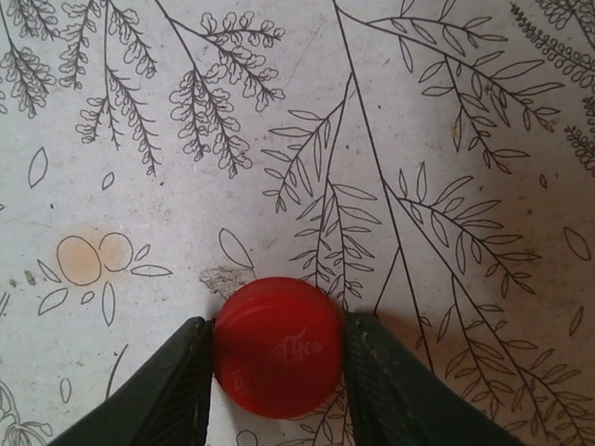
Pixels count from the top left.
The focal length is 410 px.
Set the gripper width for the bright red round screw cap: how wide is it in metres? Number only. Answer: 0.029
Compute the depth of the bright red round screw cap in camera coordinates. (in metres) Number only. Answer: 0.089
